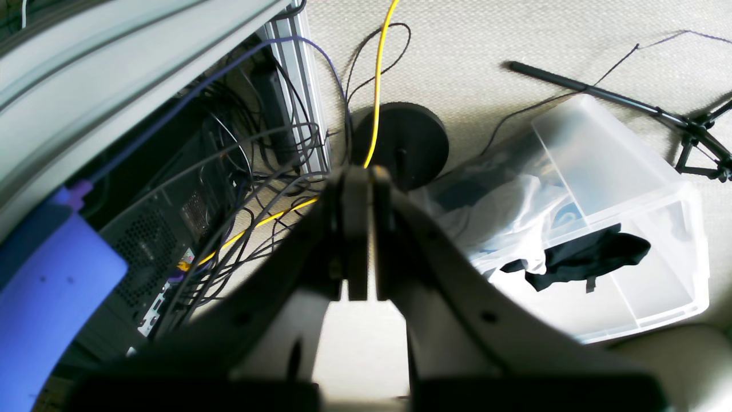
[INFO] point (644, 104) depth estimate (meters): 0.607
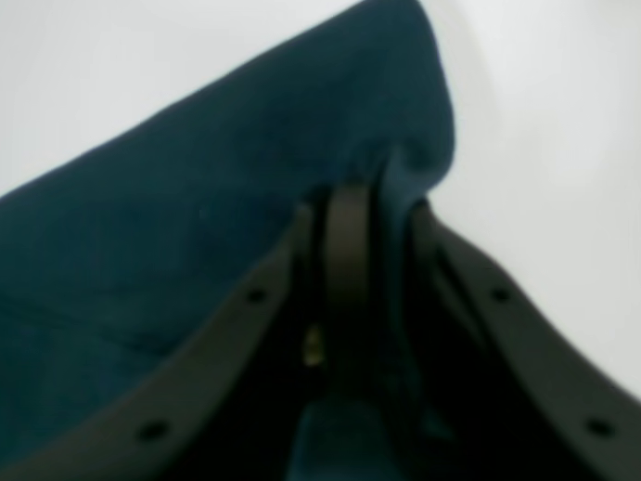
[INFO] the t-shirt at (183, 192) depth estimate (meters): 0.152
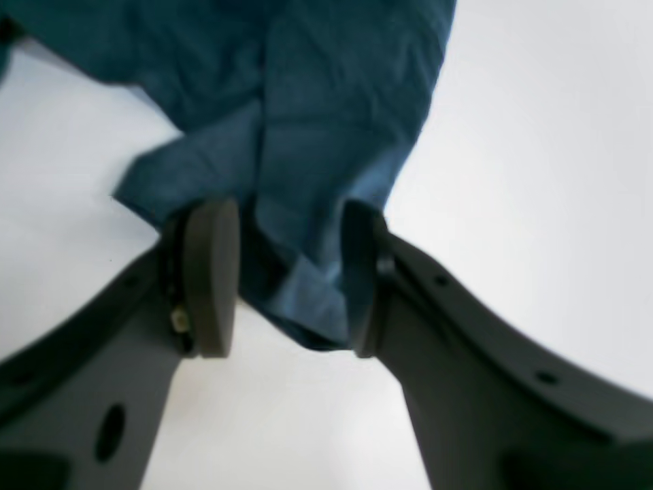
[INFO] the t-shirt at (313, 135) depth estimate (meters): 0.196
